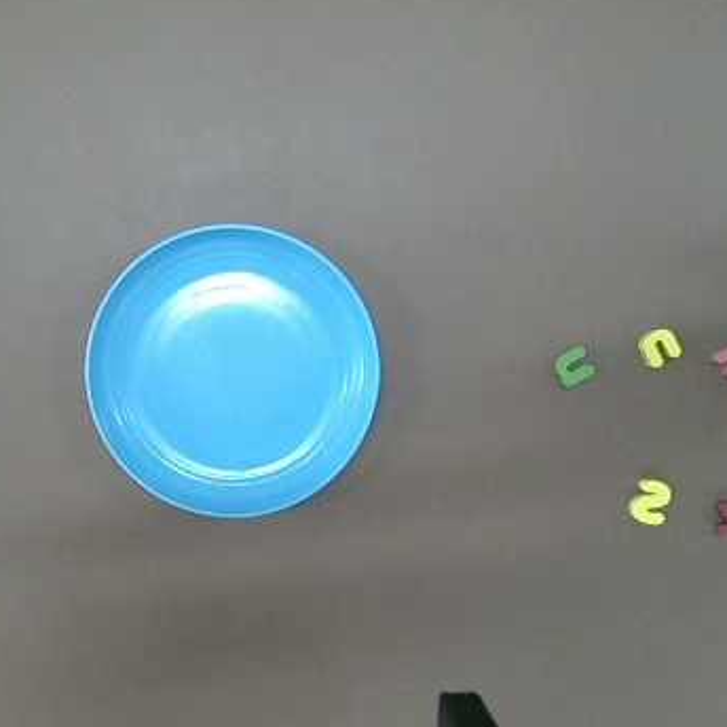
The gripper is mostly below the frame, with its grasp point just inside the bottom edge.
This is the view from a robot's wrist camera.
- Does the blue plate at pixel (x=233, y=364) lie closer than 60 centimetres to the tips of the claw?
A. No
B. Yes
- B.
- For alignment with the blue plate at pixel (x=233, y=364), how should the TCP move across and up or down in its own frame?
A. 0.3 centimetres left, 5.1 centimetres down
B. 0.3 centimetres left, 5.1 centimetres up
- B.
